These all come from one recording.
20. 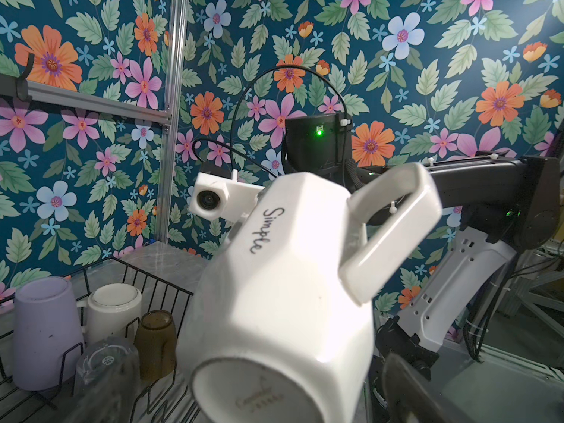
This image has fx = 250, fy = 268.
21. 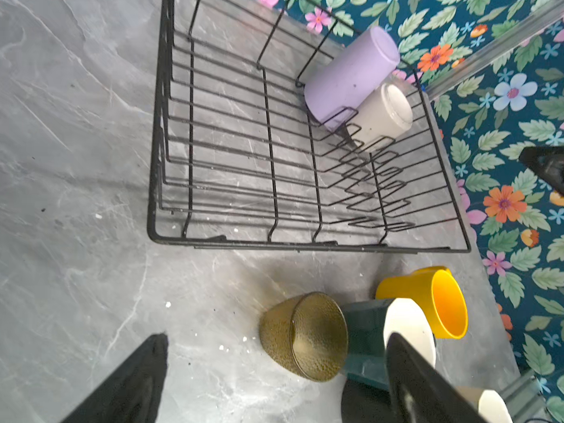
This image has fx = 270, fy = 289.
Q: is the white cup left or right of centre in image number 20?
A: Left.
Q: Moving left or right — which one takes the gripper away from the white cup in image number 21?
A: Left.
